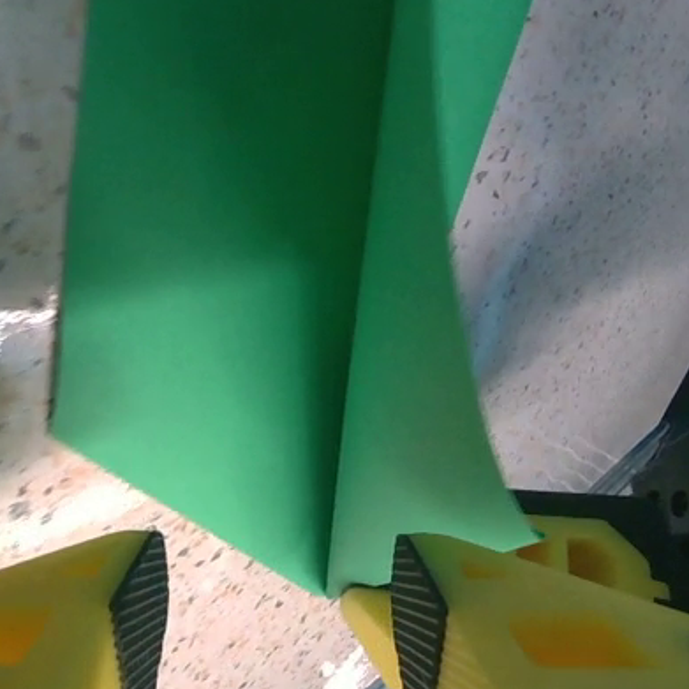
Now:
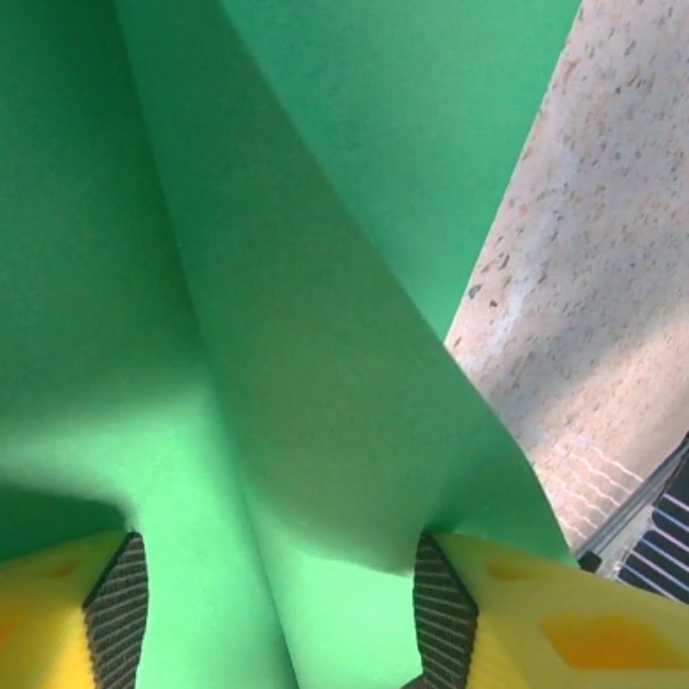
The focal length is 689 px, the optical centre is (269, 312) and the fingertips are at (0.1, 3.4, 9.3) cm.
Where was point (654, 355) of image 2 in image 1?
[632, 305]
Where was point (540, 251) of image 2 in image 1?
[533, 154]
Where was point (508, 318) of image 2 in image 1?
[507, 214]
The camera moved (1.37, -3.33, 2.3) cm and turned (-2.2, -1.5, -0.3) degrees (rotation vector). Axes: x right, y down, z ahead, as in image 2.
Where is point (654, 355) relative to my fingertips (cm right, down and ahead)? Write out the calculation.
Match in image 1: (632, 305)
Lens distortion: small
With the camera's turn undone = (632, 305) rotated by (2.2, 1.5, 0.3) degrees = (656, 280)
Shift in y = 280 - 355 = -75 px
Pixels from centre = 280 - 312 = -32 px
Depth = (focal length · move down - pixels from centre · move ahead) / shift = (689 · (-3.33) - (-32) · 2.3) / (-75) = (-2294.37 - (-73.6)) / (-75) = -2220.77 / (-75) = 29.6 cm
Right of the camera ≈ 16.7 cm
Down from the camera ≈ 1.8 cm
Offset = (right, down, depth) - fingertips = (16.7, 1.8, 29.6) - (0.1, 3.4, 9.3) = (16.6, -1.6, 20.3) cm
Between the fingers? no
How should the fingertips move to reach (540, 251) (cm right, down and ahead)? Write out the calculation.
Match in image 1: (533, 154)
Lens distortion: small
With the camera's turn undone = (533, 154) rotated by (2.2, 1.5, 0.3) degrees = (557, 126)
Shift in y = 126 - 251 = -125 px
Pixels from centre = 126 - 312 = -186 px
Depth = (focal length · move down - pixels from centre · move ahead) / shift = (689 · (-3.33) - (-186) · 2.3) / (-125) = (-2294.37 - (-427.8)) / (-125) = -1866.57 / (-125) = 14.9 cm
Right of the camera = (x - centre x) · depth / focal length = (540 - 269) · 14.9 / 689 = 5.9 cm
Down from the camera = (y - centre y) · depth / focal length = (251 - 312) · 14.9 / 689 = -1.3 cm
Offset = (right, down, depth) - fingertips = (5.9, -1.3, 14.9) - (0.1, 3.4, 9.3) = (5.8, -4.7, 5.6) cm
Between the fingers? no
